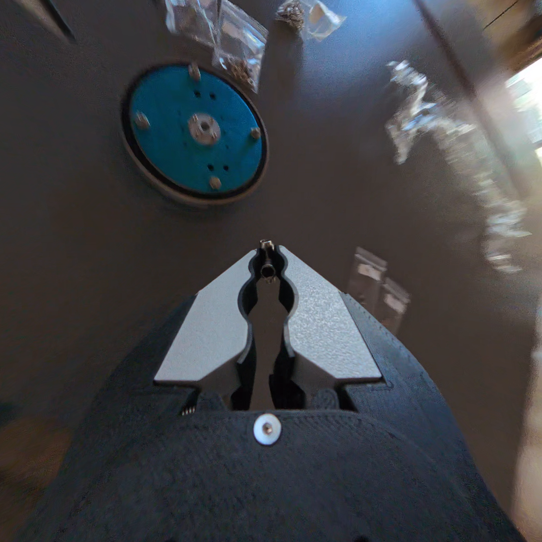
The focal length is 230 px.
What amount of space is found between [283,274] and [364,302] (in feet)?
0.511

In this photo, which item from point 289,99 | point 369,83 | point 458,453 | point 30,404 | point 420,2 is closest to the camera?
point 458,453

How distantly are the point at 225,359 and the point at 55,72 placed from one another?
19.8 cm

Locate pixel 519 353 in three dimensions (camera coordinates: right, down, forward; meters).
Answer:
(0.415, 0.138, 0.379)

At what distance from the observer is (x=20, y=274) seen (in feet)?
0.404

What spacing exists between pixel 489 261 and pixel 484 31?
16.60 inches

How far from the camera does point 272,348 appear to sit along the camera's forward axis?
0.185m

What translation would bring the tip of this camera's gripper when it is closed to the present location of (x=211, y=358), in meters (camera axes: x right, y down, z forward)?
(-0.017, 0.040, -0.083)

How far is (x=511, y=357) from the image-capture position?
1.195ft

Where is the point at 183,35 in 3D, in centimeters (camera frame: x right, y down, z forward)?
(-6.6, -17.7, 17.1)

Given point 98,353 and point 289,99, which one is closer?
point 98,353

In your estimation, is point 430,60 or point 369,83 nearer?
point 369,83

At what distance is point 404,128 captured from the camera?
9.70 inches

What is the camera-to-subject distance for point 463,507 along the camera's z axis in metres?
0.040

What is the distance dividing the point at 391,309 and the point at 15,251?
304 mm

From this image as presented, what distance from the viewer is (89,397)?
13.2 cm

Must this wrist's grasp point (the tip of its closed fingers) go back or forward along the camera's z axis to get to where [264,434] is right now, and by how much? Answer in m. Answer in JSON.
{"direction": "back", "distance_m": 0.101}

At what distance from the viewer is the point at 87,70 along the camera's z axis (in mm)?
144

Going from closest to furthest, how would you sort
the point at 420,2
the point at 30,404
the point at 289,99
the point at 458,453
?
the point at 458,453, the point at 30,404, the point at 289,99, the point at 420,2

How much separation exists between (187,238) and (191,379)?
0.118m

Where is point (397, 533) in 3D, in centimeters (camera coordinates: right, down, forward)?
(2.1, 4.3, 3.7)

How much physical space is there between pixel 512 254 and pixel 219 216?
0.504 m

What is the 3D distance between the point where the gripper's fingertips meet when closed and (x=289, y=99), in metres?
0.157

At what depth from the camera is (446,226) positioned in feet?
1.007

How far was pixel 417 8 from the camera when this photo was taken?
0.315 metres

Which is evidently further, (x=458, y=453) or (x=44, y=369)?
(x=44, y=369)

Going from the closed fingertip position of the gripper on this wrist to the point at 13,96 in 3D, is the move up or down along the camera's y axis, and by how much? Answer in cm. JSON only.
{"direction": "up", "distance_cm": 8.5}
